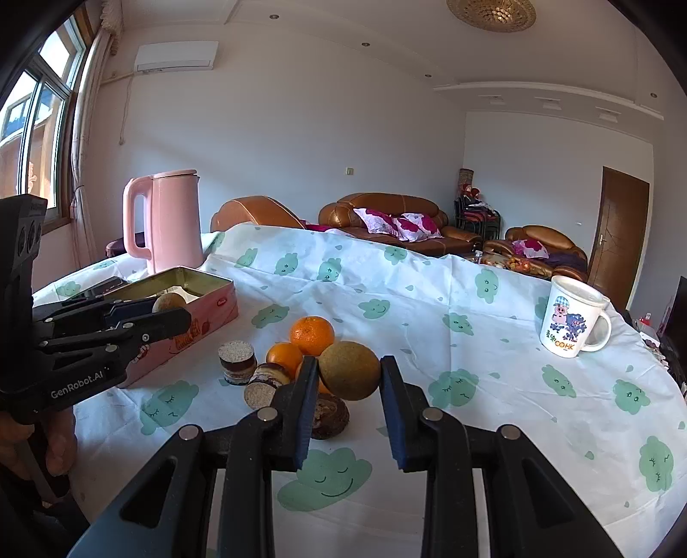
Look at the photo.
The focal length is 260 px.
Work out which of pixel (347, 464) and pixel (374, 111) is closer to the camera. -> Pixel (347, 464)
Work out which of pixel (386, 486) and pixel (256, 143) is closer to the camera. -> Pixel (386, 486)
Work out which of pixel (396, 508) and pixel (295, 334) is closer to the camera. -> Pixel (396, 508)
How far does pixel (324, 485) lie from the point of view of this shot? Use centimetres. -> 13.9 cm
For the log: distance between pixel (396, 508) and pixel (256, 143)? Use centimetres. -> 278.9 cm
